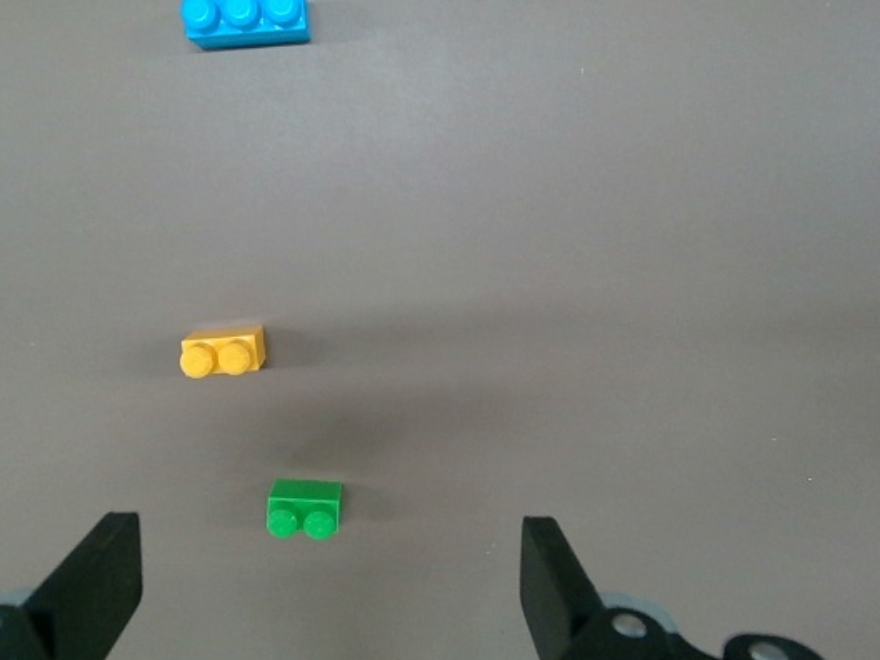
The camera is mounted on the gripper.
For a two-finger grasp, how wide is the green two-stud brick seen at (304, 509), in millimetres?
45 mm

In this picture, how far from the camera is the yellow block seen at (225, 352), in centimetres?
53.5 cm

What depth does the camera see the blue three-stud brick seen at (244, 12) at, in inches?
19.5 in

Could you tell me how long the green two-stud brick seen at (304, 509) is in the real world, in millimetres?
64 mm

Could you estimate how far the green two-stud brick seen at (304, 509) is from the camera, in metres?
0.565 m

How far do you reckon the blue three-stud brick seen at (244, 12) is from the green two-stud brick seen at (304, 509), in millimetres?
414 mm

